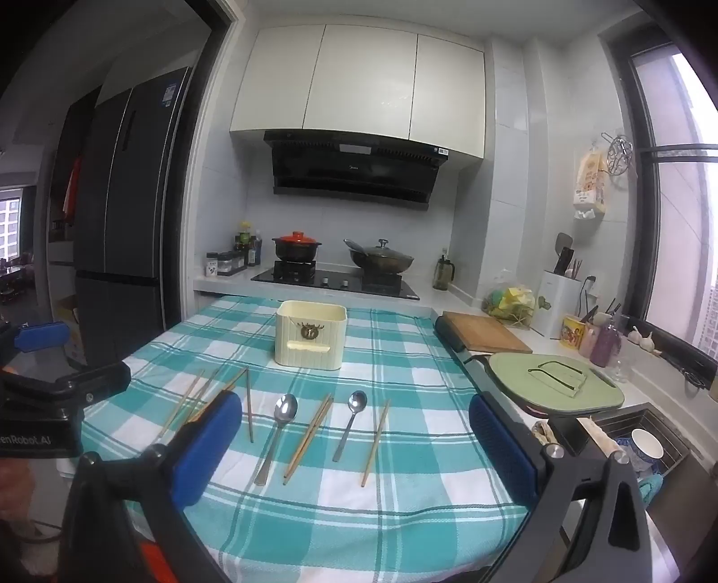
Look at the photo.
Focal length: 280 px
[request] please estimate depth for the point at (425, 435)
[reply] Approximately 439 millimetres.
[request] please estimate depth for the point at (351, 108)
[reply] Approximately 1020 millimetres.
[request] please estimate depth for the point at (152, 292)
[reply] Approximately 1001 millimetres.
